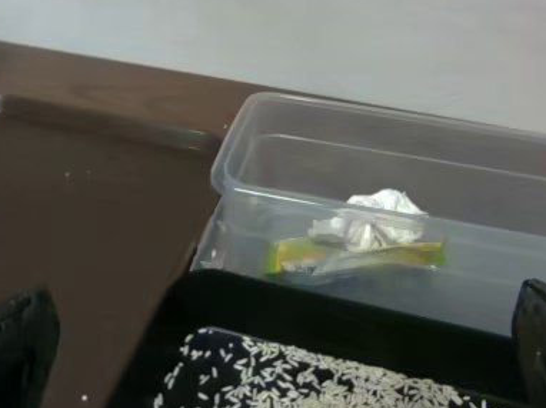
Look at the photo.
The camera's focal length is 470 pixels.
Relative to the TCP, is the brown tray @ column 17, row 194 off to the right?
no
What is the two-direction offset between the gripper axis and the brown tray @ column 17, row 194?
left: 21.0 cm, down: 11.2 cm
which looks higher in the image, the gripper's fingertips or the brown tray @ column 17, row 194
the brown tray @ column 17, row 194
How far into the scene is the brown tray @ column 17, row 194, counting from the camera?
approx. 37.1 cm
